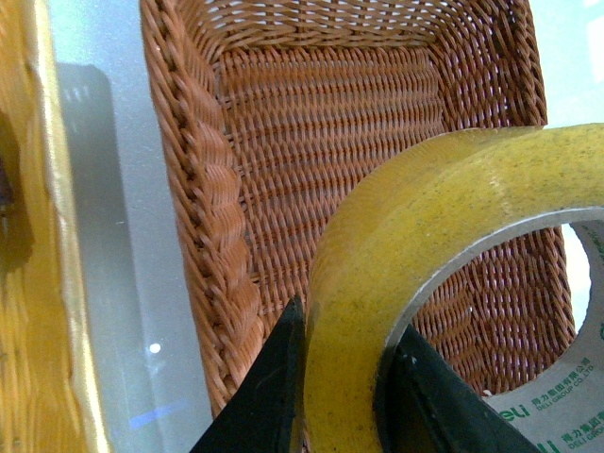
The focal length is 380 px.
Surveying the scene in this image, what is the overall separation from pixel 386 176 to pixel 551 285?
22.5 cm

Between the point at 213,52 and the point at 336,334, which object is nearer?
the point at 336,334

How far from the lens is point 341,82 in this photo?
9.89 inches

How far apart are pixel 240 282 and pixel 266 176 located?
0.070 m

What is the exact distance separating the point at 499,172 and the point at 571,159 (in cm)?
1.3

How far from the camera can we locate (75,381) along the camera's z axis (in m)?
0.138

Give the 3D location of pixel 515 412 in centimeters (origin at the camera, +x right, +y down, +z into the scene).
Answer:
(6.8, 5.7, 11.8)

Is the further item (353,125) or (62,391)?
(353,125)

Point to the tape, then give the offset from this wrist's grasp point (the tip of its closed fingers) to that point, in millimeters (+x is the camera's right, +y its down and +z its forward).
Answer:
[415, 217], offset (12, -24, -33)

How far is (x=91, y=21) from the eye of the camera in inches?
7.89

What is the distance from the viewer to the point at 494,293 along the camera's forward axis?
27.8 centimetres

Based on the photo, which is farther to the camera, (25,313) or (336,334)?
(25,313)

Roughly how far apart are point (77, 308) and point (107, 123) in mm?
109

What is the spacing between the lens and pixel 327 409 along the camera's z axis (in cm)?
7.8

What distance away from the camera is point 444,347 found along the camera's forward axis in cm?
27.2

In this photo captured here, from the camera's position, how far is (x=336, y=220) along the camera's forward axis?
0.102 m

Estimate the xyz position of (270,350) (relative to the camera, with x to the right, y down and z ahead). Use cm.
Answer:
(-0.6, 2.4, 7.7)

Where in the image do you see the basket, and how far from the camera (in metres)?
(330, 124), 0.246 metres

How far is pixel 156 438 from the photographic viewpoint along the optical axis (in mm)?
205
